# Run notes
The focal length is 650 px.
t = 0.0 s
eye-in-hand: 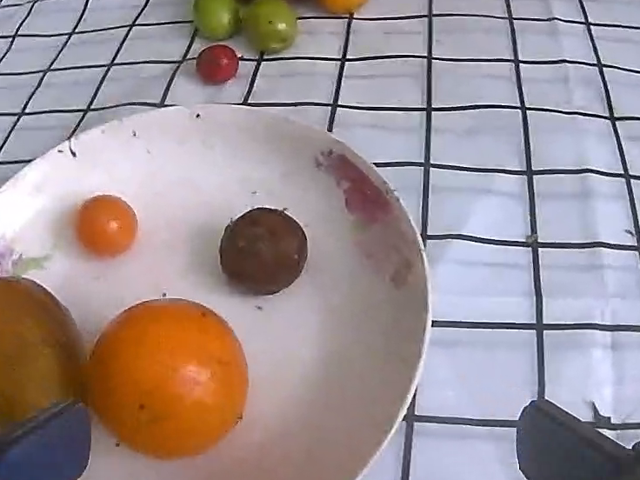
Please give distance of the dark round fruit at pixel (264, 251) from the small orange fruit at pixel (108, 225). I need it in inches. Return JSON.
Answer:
{"result_in": 2.8}
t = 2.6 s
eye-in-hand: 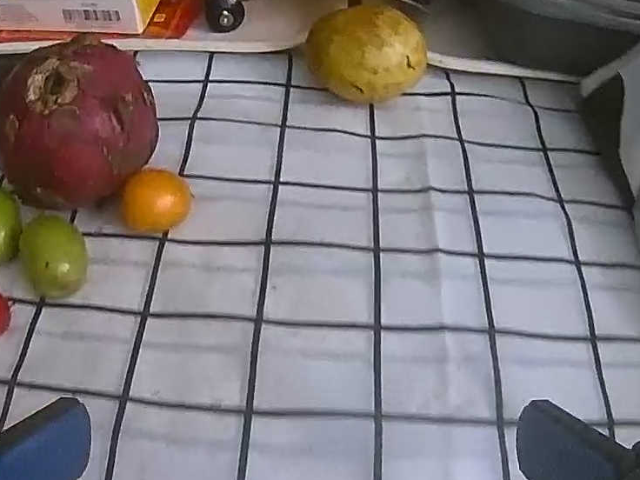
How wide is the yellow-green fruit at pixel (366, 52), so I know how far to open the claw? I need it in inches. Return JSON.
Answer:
{"result_in": 2.5}
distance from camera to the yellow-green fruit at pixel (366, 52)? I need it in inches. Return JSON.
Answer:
{"result_in": 12.5}
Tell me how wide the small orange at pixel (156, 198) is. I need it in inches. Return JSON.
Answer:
{"result_in": 1.3}
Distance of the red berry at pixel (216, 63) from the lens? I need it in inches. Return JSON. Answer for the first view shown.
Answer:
{"result_in": 13.2}
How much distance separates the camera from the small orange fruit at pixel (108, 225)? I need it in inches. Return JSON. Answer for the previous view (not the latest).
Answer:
{"result_in": 10.3}
